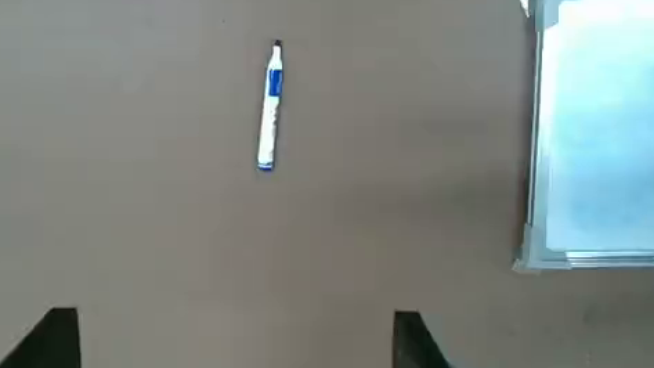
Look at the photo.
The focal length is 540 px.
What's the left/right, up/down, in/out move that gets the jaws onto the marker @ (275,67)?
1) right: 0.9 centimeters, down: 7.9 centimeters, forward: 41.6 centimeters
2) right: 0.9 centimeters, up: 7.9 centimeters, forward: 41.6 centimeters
2
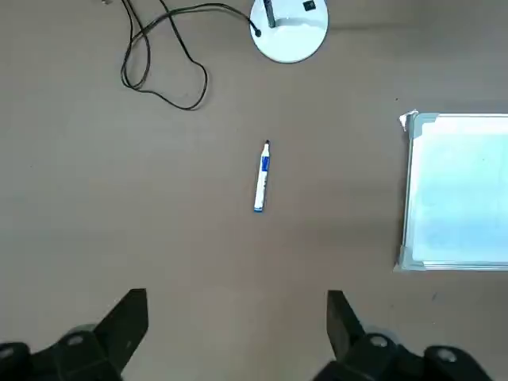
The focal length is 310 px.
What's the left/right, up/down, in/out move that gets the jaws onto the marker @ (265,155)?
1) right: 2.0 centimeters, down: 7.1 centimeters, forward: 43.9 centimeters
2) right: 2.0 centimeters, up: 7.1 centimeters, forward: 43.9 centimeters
2
